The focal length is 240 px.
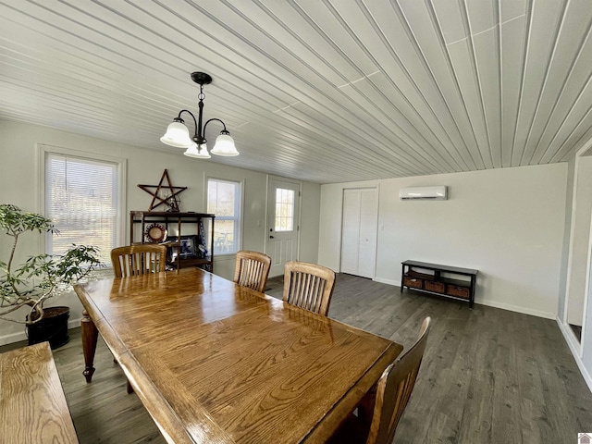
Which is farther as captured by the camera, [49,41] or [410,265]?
[410,265]

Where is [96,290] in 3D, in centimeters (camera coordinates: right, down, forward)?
(-135, 47, 166)

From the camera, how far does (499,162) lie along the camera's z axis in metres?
3.46

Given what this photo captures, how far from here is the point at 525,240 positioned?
3605mm

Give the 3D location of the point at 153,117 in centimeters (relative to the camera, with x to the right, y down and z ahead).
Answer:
(-127, -93, 217)

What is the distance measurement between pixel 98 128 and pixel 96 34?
1.68m

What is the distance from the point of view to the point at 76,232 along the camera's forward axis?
2.79 metres

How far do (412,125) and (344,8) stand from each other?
4.74 feet

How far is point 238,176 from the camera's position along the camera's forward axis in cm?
431

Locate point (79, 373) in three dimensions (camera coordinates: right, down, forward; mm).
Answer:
(-1781, 1241, 2004)

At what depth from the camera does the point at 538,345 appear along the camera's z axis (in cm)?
266

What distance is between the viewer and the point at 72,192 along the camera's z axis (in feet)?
8.99

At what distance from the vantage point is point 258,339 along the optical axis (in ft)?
3.71

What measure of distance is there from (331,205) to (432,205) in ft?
7.24

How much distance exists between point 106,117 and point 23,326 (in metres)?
2.31

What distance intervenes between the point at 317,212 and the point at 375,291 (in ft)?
7.90

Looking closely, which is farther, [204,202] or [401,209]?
[401,209]

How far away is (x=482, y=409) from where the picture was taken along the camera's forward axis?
175cm

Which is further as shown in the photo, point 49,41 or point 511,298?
point 511,298

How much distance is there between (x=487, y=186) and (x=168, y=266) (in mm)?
4924

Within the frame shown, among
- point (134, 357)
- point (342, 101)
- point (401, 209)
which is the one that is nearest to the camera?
point (134, 357)

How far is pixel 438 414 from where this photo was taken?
1.69 meters

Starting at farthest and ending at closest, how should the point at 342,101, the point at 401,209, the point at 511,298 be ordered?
the point at 401,209 > the point at 511,298 > the point at 342,101
